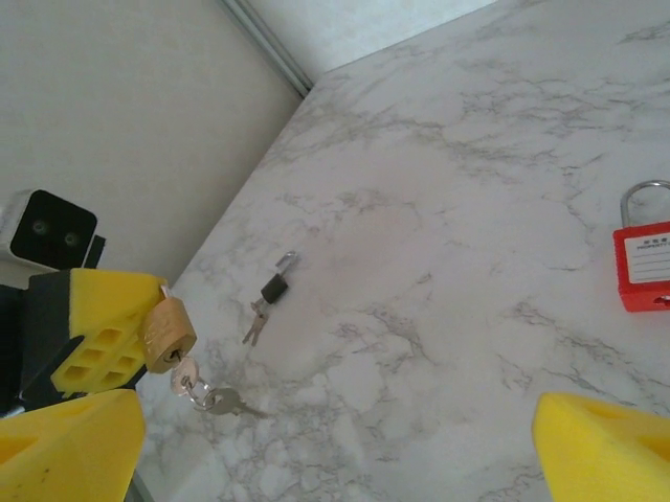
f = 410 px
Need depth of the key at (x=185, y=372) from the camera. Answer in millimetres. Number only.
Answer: 167
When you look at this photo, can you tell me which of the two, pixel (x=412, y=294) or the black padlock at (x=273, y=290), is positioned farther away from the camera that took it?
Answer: black padlock at (x=273, y=290)
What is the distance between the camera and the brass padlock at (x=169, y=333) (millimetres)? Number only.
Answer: 172
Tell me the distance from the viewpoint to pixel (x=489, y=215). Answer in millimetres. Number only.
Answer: 336
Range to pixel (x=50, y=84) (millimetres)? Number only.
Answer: 599
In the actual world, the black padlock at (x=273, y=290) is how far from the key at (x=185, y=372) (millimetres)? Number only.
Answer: 282
